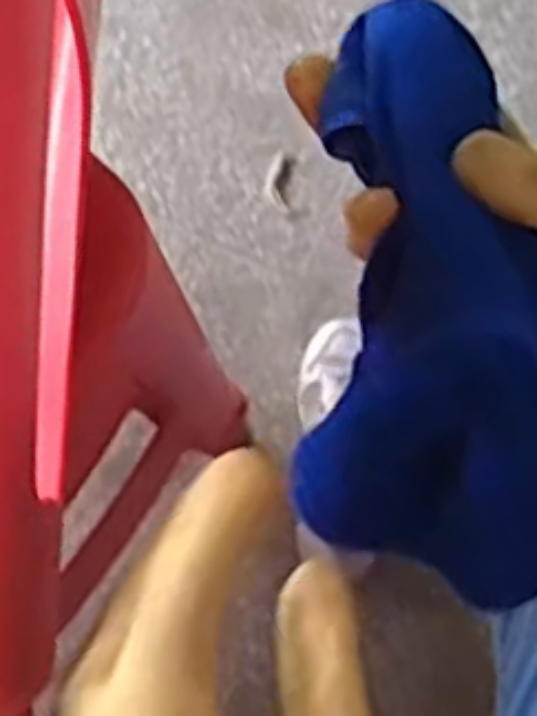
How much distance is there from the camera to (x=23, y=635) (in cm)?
35.5

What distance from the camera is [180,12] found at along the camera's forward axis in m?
1.309

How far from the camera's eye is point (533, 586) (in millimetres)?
520

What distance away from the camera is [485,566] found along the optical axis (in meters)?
0.526

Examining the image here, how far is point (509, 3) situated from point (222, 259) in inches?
17.24

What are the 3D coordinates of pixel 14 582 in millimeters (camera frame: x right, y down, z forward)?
(-72, 63, 350)

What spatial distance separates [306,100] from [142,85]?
86.5 cm

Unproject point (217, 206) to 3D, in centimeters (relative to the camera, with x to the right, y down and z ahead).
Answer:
(-5.1, -15.2, 124.5)

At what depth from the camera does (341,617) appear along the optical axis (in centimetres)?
31.7

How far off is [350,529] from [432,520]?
0.141 feet

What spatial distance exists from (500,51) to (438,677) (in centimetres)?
65.1

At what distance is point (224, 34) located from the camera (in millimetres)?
1302

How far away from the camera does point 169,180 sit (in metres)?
1.255

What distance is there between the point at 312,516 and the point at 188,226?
0.724m

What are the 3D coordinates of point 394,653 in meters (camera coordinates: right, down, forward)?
(0.111, 0.264, 1.153)

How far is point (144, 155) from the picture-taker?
1264 mm

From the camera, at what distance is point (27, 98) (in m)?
0.357
